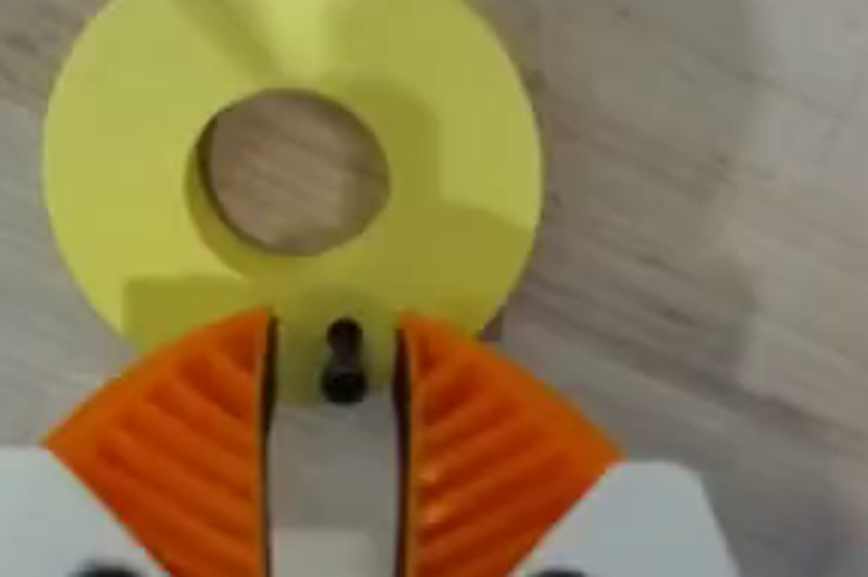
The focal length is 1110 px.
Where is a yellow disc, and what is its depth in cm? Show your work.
Pixel: (279, 10)
Edges: (74, 276), (501, 49)
Apparent size = sqrt((501 - 74)**2 + (276 - 49)**2) = 484 px
True size ~ 8.9 cm
Depth = focal length * true size / apparent size = 1110 * 8.9 / 484 = 20.4 cm
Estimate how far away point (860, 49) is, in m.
0.197
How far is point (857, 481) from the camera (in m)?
0.234
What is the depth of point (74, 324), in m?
0.232
